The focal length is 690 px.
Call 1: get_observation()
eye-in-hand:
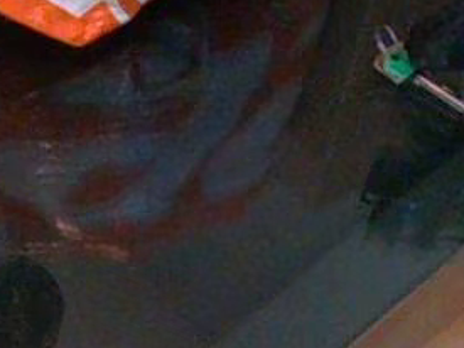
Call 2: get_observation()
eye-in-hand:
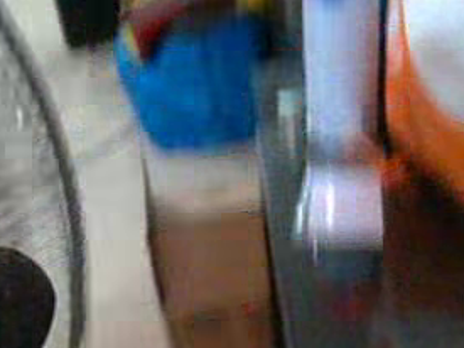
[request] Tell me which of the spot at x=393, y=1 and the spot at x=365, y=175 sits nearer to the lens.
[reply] The spot at x=393, y=1.
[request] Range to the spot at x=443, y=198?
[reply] Approx. 0.495 m.
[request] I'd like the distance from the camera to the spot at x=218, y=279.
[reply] Approx. 0.954 m.
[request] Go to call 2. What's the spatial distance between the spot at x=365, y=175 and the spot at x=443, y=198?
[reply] Approx. 0.062 m.
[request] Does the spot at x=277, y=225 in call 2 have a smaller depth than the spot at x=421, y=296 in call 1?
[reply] No.
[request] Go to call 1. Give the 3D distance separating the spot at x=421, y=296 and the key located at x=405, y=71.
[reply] Approx. 0.118 m.
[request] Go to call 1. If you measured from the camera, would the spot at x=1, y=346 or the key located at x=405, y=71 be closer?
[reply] The spot at x=1, y=346.
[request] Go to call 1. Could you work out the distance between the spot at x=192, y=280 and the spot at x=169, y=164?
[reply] Approx. 0.063 m.
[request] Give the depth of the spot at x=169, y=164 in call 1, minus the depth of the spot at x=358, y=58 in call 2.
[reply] -0.171 m.
